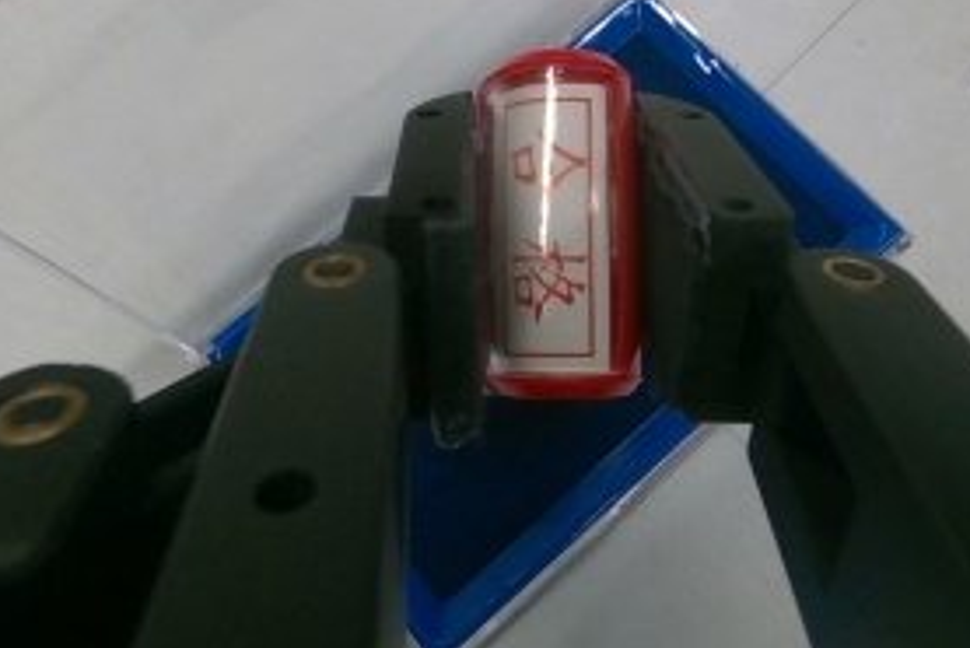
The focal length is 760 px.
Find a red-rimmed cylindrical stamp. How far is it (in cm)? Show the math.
Location: (555, 103)
Opposite edges: (553, 50), (565, 397)
Apparent size = sqrt((565 - 553)^2 + (397 - 50)^2) = 347 px
Actual size ≈ 4.8 cm
Depth = focal length * actual size / apparent size = 760 * 4.8 / 347 = 10.5 cm
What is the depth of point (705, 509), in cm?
16.7
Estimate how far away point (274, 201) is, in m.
0.19
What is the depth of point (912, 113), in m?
0.18
